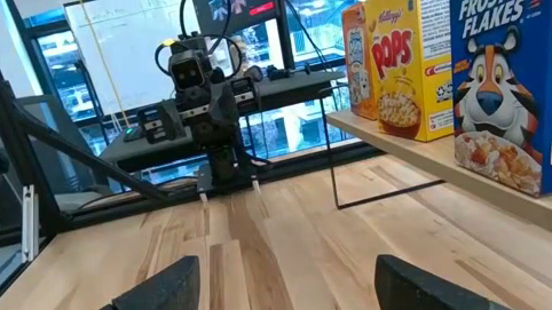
| finger alignment to the blue cereal box @ [533, 46] | 11.1 centimetres to the right / 6.5 centimetres up |
| the blue cereal box @ [533, 46] ahead of fingertips along the gripper's pointing direction | 8.2 centimetres |
